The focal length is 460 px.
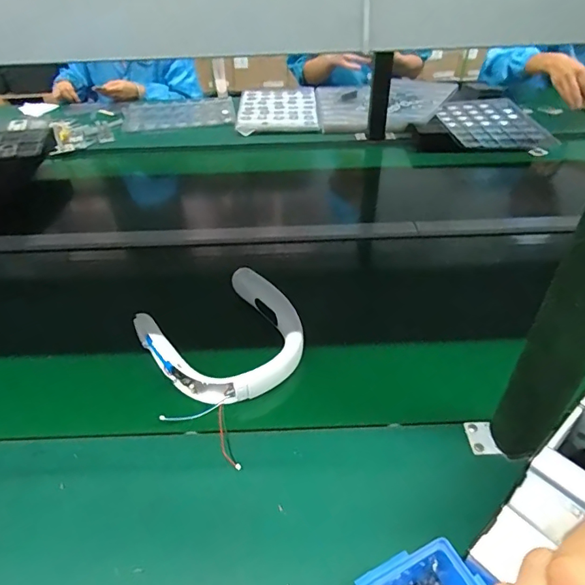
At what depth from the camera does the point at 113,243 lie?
85.7cm

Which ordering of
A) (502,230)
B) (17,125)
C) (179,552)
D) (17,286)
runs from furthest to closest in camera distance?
(17,286)
(17,125)
(502,230)
(179,552)

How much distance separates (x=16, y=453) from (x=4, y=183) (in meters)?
0.790

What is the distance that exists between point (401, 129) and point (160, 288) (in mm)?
940

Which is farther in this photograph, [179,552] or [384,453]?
[384,453]

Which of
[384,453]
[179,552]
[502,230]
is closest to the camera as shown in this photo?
[179,552]

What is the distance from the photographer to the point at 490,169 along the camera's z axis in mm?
1258

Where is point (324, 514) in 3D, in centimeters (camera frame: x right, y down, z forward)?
(3.2, 22.3, 46.0)

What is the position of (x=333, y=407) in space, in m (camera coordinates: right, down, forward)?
(0.058, 0.161, 0.638)

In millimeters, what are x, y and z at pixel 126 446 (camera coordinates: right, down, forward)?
(-193, 178, 528)

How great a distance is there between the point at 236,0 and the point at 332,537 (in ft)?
1.474

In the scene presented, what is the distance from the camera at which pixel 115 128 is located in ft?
4.456

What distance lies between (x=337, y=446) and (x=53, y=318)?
145.0 cm

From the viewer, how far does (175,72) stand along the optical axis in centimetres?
163.6

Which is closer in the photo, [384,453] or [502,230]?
[384,453]

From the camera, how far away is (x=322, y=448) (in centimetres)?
51.1

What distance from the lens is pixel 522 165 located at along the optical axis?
1.269 metres

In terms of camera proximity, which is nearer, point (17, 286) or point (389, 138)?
point (389, 138)

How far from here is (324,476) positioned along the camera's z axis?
0.487 meters

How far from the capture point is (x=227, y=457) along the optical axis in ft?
1.674

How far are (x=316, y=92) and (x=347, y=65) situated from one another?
5.25 inches

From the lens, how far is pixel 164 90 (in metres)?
1.643

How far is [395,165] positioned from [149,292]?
0.926 m
